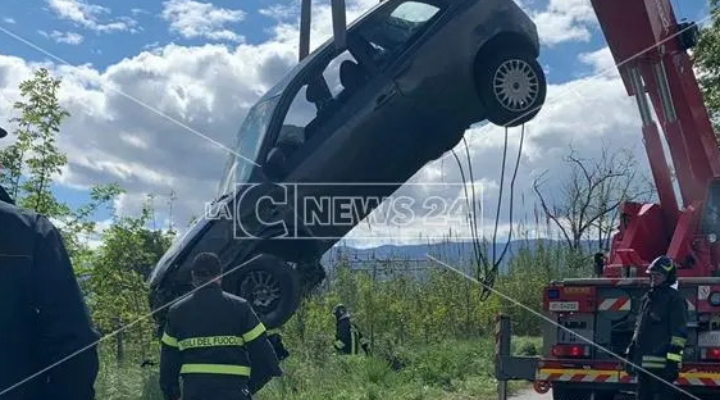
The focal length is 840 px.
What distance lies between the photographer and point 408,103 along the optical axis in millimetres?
7601

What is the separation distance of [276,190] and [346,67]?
53.8 inches

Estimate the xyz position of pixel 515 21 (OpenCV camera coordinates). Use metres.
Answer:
(1.43, -1.65, 7.78)

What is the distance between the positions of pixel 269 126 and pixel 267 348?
3.00 m

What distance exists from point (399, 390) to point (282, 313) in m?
2.85

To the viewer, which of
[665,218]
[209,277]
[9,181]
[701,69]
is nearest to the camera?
[209,277]

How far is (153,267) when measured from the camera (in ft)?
27.6

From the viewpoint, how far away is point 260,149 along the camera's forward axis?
7.76 metres

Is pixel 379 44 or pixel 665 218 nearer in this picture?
pixel 379 44

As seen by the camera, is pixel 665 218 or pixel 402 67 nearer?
pixel 402 67

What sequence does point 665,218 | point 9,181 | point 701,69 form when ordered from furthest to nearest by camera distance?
point 701,69 > point 665,218 > point 9,181

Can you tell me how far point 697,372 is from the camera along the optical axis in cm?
837

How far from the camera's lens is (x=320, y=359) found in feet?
32.3

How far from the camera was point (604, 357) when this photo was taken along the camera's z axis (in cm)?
891

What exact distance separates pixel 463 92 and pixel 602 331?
10.7 ft

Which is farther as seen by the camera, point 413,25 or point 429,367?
point 429,367

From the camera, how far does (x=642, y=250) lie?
10.0 m

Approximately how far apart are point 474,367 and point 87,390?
32.7 ft

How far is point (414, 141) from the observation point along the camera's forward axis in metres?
7.82

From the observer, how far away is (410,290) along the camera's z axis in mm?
15000

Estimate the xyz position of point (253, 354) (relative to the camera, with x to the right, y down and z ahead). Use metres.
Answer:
(-0.67, 0.96, 5.21)

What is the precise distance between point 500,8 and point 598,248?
15.0 metres

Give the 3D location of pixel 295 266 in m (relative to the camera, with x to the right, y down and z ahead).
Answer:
(-0.63, 0.64, 8.12)
